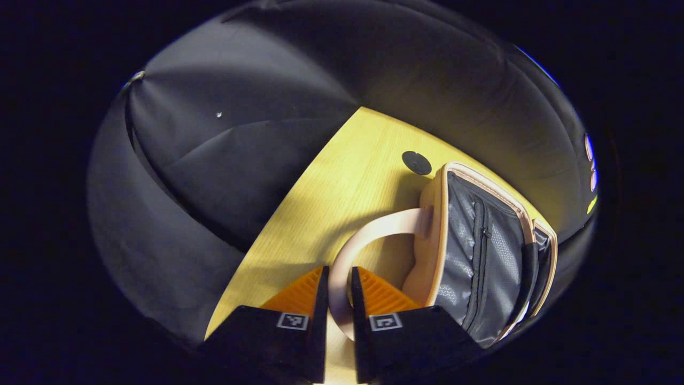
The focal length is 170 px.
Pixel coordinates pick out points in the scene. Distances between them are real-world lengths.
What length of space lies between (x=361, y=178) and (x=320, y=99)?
0.667ft

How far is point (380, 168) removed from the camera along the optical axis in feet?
0.81

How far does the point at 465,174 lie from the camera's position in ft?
0.61

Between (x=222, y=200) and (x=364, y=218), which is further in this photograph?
(x=222, y=200)

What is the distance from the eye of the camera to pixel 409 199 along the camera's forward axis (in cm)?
23.1

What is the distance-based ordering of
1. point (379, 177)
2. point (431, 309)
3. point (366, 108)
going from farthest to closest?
point (366, 108), point (379, 177), point (431, 309)

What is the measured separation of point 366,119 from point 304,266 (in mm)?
307

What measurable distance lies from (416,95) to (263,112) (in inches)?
11.32

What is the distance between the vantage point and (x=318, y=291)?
0.10 m

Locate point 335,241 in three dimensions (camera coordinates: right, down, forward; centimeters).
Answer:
(-0.7, 5.8, 18.4)

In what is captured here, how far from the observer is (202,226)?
0.27 metres

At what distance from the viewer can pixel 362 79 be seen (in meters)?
0.24

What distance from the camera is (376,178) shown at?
23.7cm

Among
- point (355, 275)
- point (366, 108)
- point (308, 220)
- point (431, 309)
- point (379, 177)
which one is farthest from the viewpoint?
point (366, 108)

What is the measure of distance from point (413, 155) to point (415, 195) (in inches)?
3.62

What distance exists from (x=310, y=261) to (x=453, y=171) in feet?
0.70

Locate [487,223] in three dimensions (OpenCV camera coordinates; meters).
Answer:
(0.187, 0.041, 0.157)

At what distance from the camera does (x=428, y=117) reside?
272 millimetres

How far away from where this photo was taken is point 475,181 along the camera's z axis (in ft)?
0.62

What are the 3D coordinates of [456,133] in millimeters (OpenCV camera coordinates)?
(237, -145, 274)

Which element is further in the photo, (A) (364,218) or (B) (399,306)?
(A) (364,218)

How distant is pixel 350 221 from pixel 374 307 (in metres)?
0.13
